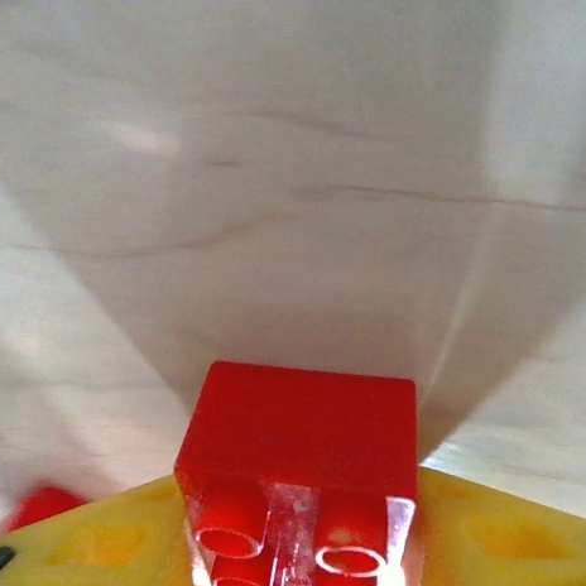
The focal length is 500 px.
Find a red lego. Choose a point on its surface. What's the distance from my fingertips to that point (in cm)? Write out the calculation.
Where the fingertips would meet: pixel (305, 492), depth ≈ 9.3 cm
Red lego: pixel (296, 467), depth ≈ 6.0 cm
Forward = object depth − fingertip depth = 6.0 − 9.3 = -3.3 cm
Right of the fingertips ≈ -0.2 cm
Down from the fingertips ≈ -1.5 cm
Straight-line distance = √(forward² + right² + down²) = √((-3.3)² + (-0.2)² + (-1.5)²) = 3.6 cm
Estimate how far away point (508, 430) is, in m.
0.077
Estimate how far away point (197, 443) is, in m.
0.064
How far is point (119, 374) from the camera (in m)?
0.083
